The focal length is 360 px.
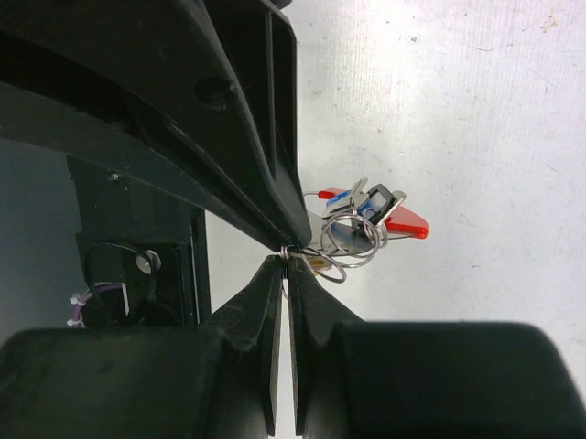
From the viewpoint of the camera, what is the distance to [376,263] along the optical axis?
419 millimetres

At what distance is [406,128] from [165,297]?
33.9 cm

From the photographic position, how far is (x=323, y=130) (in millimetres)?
384

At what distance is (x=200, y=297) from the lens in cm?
44.8

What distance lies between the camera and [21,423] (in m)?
0.028

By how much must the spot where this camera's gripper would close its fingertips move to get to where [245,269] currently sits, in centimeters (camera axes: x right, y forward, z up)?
(-5.1, 28.4, -4.3)

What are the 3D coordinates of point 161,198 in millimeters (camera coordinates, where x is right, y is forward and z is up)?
(-150, 416, 22)

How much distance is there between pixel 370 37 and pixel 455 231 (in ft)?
0.744

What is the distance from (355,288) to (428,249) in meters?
0.095

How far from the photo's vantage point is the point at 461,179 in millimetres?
388

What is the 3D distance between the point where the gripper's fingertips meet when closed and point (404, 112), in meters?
0.285

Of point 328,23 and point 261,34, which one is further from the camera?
point 328,23

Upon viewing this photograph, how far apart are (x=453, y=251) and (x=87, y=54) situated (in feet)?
1.375

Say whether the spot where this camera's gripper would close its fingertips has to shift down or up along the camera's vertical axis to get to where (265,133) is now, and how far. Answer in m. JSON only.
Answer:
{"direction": "up", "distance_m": 0.045}

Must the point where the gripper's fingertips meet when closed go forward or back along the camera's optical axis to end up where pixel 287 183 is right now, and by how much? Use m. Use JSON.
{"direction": "back", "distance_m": 0.022}

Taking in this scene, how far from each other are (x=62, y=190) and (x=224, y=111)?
1.399 ft

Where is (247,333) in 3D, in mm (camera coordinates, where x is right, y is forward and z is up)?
(-9, 71, -23)

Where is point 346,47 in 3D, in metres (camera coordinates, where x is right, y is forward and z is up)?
(0.056, 0.361, 0.172)

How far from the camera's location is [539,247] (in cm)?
40.2

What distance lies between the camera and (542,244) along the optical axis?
401 millimetres

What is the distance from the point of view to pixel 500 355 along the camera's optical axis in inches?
1.25

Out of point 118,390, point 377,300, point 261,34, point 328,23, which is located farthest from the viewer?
point 377,300

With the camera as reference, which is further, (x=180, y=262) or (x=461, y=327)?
(x=180, y=262)

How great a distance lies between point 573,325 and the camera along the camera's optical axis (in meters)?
0.424

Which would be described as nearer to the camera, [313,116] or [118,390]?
[118,390]

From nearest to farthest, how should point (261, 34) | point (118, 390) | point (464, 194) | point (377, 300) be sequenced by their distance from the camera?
1. point (118, 390)
2. point (261, 34)
3. point (464, 194)
4. point (377, 300)

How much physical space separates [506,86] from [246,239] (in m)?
0.319
